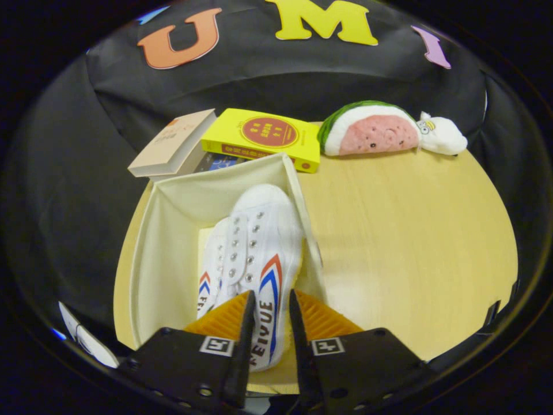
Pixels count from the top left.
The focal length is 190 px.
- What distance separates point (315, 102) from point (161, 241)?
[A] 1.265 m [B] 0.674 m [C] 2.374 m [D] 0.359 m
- [B]
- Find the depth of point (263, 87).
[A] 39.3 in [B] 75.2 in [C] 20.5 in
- [C]
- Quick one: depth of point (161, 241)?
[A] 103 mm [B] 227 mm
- [B]
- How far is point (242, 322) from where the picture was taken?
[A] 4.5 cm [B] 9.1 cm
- [B]
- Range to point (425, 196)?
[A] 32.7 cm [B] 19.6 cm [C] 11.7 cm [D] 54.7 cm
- [A]
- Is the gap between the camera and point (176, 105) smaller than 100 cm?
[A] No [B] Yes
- [B]
